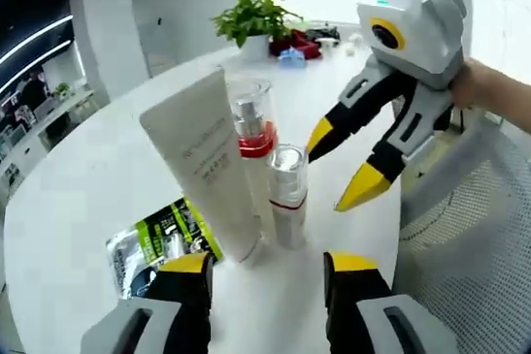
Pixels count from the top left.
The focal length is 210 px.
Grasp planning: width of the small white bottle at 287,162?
2.8cm
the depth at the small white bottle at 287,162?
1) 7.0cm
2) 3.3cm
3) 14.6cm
3
